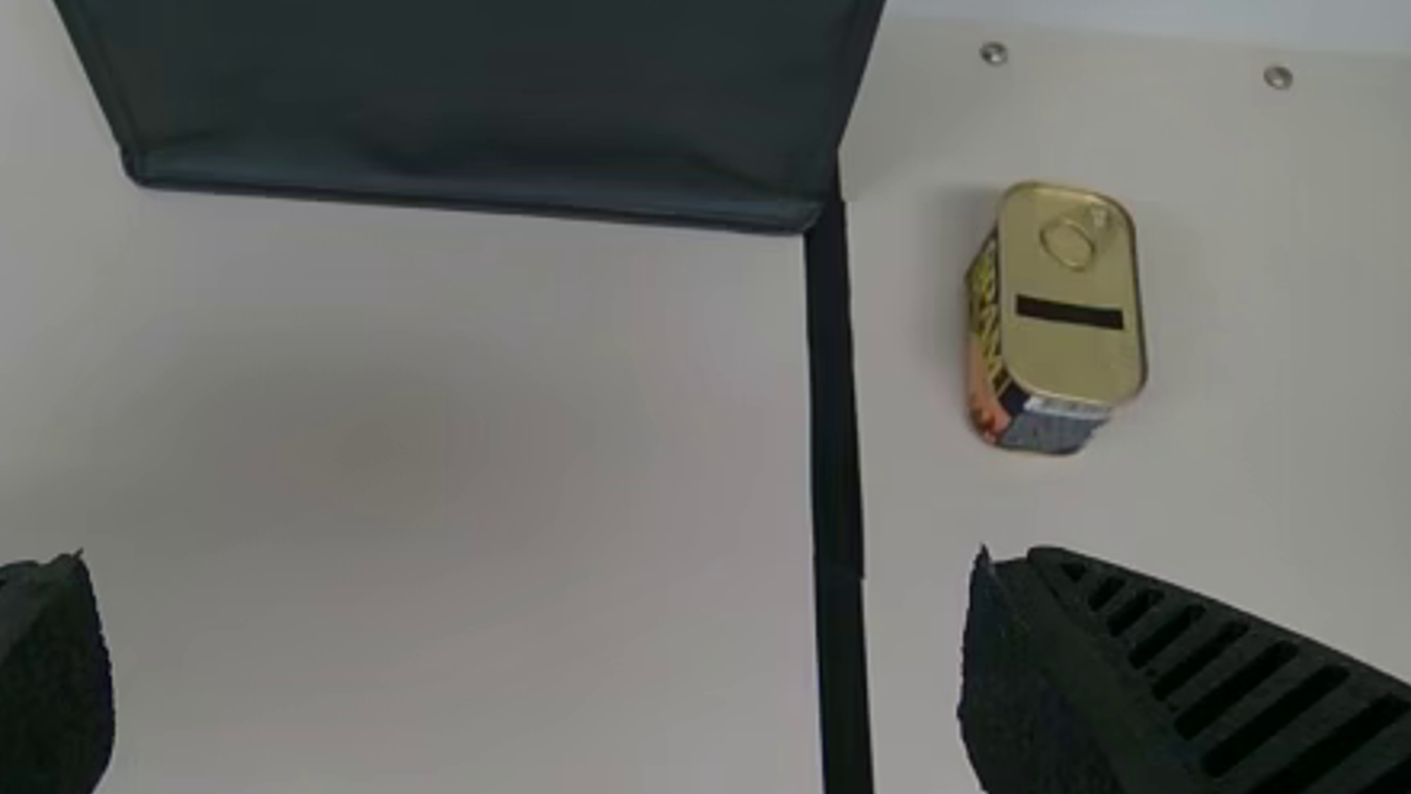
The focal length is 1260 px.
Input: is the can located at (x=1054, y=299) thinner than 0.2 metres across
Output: Yes
